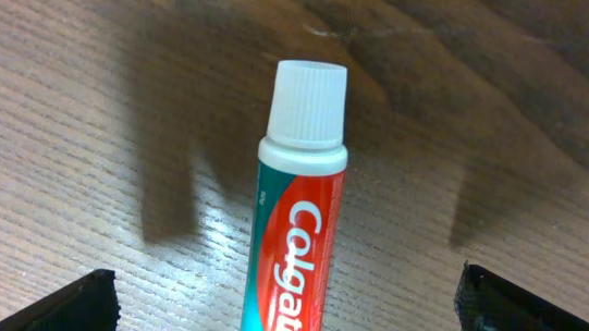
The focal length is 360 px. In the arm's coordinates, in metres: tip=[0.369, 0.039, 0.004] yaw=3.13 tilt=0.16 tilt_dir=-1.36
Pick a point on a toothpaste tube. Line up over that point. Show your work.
Toothpaste tube: at (302, 148)
Where the gripper would land: (276, 286)
Offset right in the image ≈ 0.006 m
Offset up in the image ≈ 0.040 m
Image right, in the arm's axes = (cos(yaw), sin(yaw)) = (cos(3.13), sin(3.13)) = (-1.000, 0.012)
Image up, in the arm's axes = (-sin(yaw), cos(yaw)) = (-0.012, -1.000)
Move = offset right × image right + offset up × image up = 0.006 × (-1.000, 0.012) + 0.040 × (-0.012, -1.000) = (-0.006, -0.040) m
New position = tip + move = (0.369, 0.039) + (-0.006, -0.040) = (0.363, -0.001) m
Length of the move = √((-0.006)² + (-0.040)²) = 0.040 m
Lined up already (within 0.02 m)? 0.040 ≥ 0.02, so no
